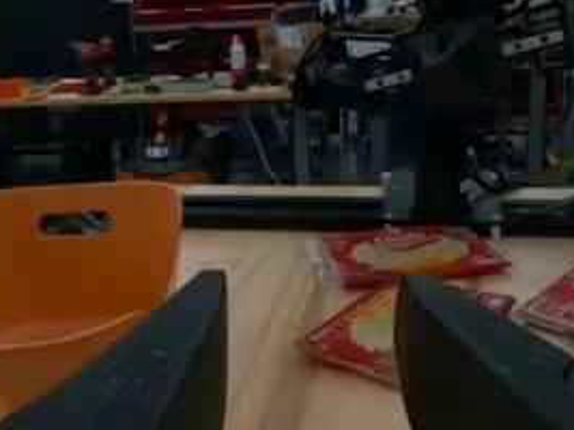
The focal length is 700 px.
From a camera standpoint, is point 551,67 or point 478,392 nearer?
point 478,392

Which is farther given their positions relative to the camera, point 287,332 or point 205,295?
point 287,332

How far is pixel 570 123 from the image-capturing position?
3.160 meters

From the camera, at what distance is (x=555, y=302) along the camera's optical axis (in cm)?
55.3

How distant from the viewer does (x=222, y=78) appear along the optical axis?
9.960 ft

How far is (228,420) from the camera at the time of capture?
17.87 inches

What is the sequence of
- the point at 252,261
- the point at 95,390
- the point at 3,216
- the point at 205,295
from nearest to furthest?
the point at 95,390, the point at 205,295, the point at 3,216, the point at 252,261

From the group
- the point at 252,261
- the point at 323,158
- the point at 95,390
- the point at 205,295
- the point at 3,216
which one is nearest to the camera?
the point at 95,390

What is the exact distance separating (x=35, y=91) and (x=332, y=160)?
1332mm

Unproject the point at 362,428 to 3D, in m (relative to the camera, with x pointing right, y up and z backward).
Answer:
(0.046, -0.133, -0.443)

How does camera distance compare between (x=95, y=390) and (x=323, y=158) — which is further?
(x=323, y=158)

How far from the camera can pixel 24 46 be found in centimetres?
370.1

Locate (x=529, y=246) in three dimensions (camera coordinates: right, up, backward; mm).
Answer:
(237, -30, -694)

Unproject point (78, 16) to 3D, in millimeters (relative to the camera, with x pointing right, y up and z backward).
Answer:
(-1129, 1076, -3674)

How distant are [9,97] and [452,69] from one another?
8.651ft

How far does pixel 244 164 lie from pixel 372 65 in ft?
8.319

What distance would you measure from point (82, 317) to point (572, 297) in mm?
394

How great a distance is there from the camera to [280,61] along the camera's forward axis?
9.710 feet

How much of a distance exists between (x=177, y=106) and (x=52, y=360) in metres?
2.560

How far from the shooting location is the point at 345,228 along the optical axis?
29.63 inches

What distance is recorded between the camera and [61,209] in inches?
21.96

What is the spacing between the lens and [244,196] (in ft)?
2.692

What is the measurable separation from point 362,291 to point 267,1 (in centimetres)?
312.3
